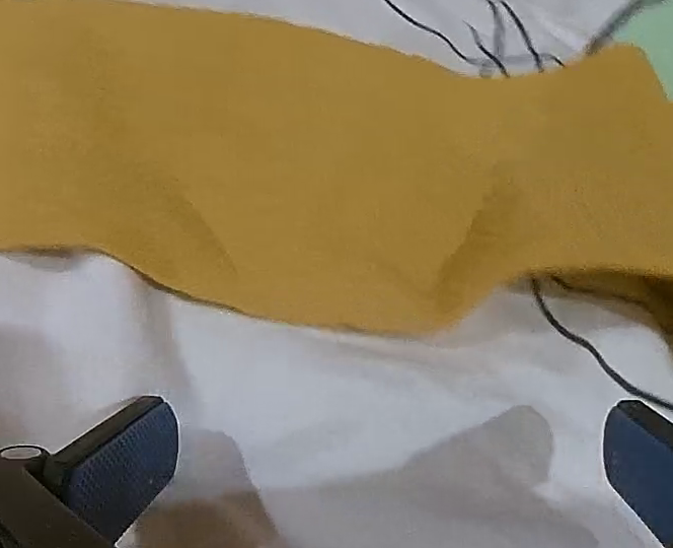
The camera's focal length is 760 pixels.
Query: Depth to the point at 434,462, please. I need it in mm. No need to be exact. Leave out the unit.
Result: 144
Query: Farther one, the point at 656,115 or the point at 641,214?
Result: point at 656,115
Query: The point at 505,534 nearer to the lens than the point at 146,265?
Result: yep
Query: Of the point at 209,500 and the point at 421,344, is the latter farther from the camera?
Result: yep
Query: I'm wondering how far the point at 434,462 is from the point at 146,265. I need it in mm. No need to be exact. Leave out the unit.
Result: 74
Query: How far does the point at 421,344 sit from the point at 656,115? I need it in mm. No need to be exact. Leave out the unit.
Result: 120
